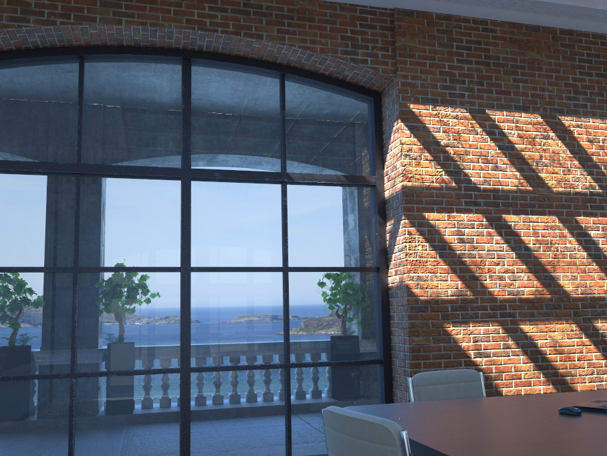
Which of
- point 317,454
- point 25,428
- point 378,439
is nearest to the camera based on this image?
point 378,439

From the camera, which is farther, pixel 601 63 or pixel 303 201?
pixel 601 63

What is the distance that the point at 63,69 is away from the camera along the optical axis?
5.03 m

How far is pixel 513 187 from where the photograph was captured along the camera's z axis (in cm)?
537

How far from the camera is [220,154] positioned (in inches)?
207

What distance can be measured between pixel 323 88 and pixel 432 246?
1.80 m

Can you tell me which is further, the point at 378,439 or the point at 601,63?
the point at 601,63

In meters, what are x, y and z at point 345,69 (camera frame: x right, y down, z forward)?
(0.38, -1.42, 5.34)

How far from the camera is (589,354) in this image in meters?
5.30

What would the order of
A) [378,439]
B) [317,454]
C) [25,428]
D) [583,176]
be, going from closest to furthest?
[378,439]
[25,428]
[317,454]
[583,176]

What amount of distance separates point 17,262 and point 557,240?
464 cm

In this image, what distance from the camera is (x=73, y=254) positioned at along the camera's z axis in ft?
15.7

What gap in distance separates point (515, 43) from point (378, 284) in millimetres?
2628

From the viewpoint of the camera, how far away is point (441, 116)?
5.30 metres

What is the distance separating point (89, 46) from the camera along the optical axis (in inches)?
198

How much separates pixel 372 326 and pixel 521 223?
5.38ft

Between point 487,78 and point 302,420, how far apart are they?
3513 mm

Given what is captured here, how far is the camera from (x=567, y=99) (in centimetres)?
567

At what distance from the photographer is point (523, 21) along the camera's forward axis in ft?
18.5

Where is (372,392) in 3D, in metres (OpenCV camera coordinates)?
(0.62, 1.47, 5.25)

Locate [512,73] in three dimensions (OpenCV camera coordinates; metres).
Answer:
(1.96, -1.44, 5.55)

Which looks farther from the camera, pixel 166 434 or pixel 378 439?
pixel 166 434

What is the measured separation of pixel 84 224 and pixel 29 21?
1.59m
